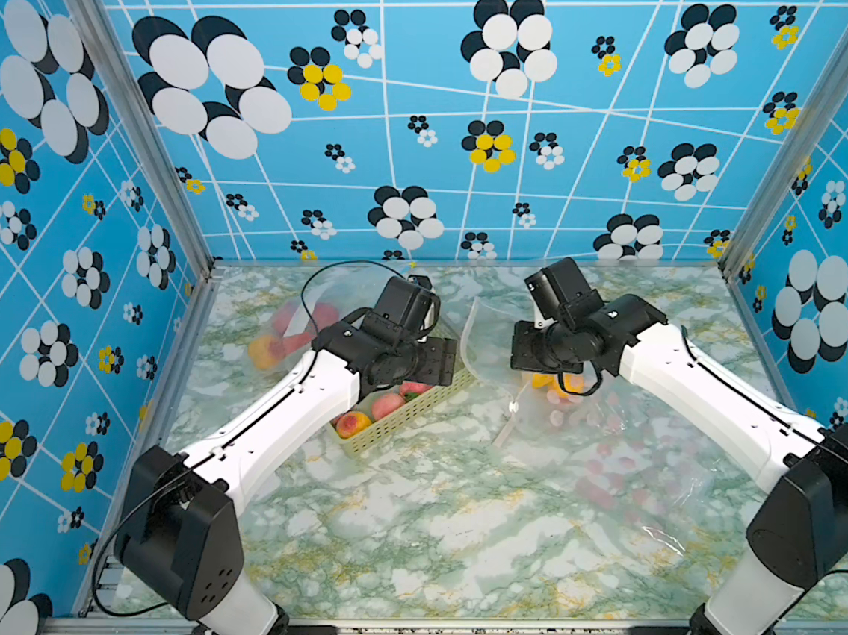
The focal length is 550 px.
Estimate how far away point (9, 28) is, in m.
0.70
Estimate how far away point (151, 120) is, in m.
0.99
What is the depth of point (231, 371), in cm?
105.0
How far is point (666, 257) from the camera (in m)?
1.25
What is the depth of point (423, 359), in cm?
74.5
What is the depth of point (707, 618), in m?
0.65
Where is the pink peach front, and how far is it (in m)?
(384, 404), 0.941 m
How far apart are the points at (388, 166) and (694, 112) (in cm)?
56.9
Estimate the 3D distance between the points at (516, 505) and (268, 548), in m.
0.40
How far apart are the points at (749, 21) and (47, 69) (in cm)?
105.0
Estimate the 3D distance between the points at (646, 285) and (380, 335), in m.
0.76
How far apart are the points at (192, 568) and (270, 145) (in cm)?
81.7
